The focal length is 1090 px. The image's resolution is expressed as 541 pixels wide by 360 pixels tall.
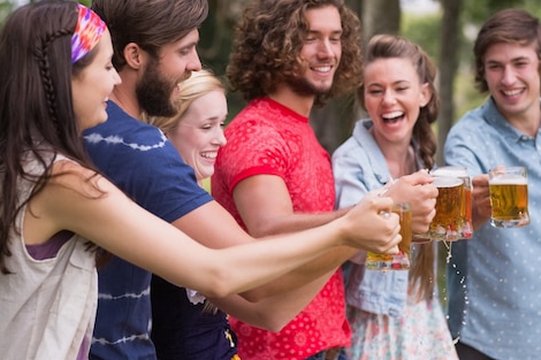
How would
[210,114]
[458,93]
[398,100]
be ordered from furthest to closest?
[458,93] → [398,100] → [210,114]

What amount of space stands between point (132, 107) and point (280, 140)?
66 centimetres

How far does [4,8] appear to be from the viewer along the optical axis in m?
19.7

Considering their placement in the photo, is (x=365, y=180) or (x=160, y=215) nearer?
(x=160, y=215)

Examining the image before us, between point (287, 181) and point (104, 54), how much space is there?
1.02 meters

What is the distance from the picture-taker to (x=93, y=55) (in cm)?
261

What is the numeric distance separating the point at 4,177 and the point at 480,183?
1859mm

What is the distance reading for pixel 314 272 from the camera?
2837mm

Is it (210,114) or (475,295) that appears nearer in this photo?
(210,114)

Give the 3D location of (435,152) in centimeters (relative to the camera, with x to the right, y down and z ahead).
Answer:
(62, -10, 410)

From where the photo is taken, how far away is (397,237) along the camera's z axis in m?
2.70

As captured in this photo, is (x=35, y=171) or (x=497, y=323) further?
(x=497, y=323)

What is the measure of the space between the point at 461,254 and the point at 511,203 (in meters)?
0.67

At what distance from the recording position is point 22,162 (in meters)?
2.50

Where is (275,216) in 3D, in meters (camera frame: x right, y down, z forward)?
(0.02, 0.11, 3.33)

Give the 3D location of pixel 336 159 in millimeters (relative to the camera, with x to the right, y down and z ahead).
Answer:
(235, -73, 3869)

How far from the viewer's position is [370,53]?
4066 mm

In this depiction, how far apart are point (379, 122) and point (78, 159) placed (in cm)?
161

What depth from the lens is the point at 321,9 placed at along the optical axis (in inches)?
147

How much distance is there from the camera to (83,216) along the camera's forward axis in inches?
98.5

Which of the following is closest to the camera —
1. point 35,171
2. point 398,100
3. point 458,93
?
point 35,171

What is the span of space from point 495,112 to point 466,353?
96 centimetres

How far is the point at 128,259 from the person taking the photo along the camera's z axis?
2549 mm
